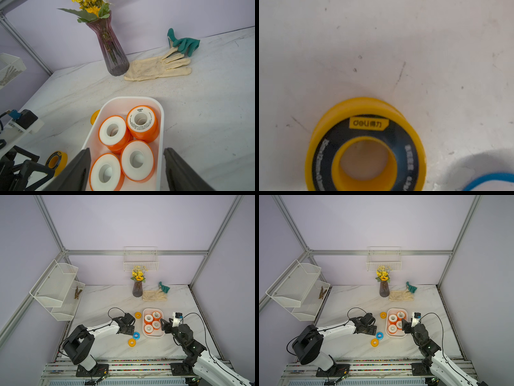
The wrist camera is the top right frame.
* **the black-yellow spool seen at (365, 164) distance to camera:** 121mm
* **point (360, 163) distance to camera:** 121mm
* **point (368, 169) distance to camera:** 122mm
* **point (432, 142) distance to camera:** 127mm
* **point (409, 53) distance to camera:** 119mm
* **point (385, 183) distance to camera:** 110mm
